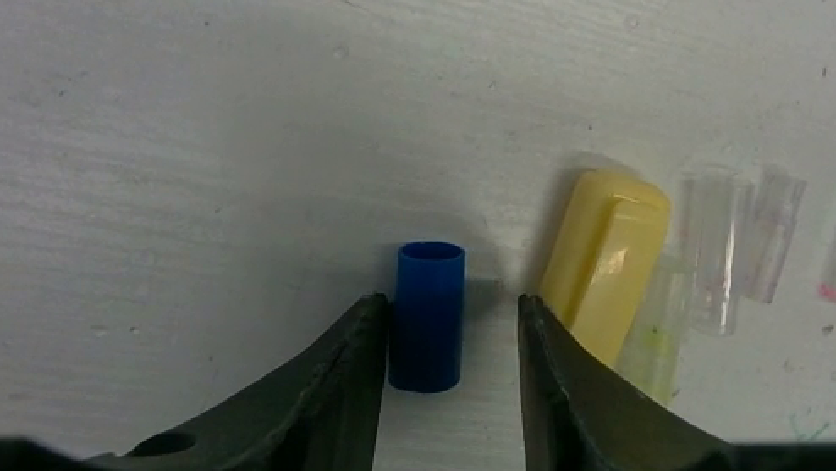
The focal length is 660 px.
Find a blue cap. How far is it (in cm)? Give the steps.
Position in the image: (429, 302)
Edges: (423, 392), (430, 241)
Size in pixels = sqrt((430 - 423)^2 + (392 - 241)^2) = 151 px
Actual size: about 3.2 cm
Depth = focal length * actual size / size in pixels = 660 * 3.2 / 151 = 14.0 cm
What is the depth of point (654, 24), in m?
0.15
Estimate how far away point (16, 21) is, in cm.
11.9
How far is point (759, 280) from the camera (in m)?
0.18
